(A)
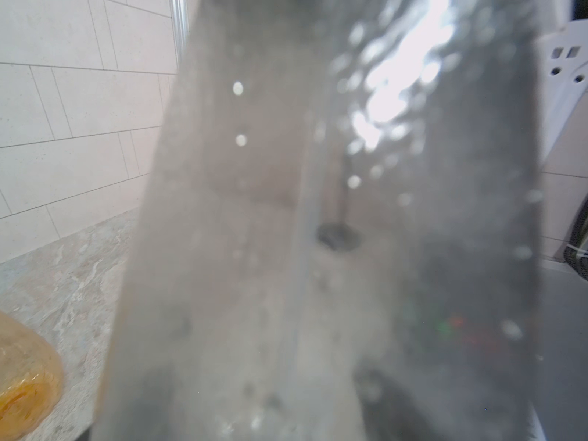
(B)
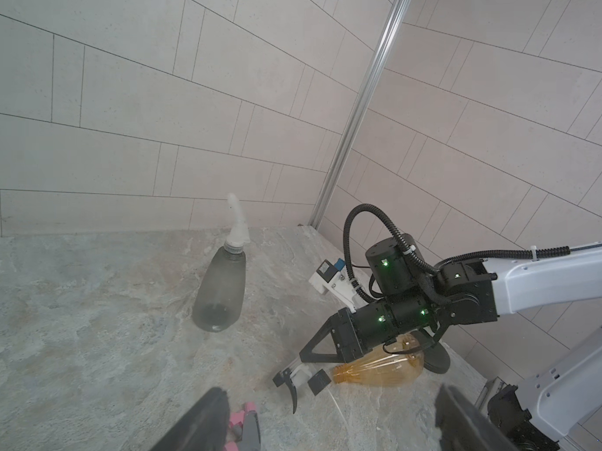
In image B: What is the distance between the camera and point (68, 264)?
~540 mm.
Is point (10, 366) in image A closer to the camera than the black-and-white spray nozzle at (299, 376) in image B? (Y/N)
Y.
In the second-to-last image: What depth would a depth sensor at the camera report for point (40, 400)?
~230 mm.
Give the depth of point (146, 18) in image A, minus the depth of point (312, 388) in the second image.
157 mm.
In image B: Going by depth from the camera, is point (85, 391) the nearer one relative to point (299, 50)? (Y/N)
Y.
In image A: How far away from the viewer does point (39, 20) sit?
~425 mm.
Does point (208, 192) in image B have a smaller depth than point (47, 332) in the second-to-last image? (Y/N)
N.
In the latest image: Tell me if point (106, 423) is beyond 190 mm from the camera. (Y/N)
Y.
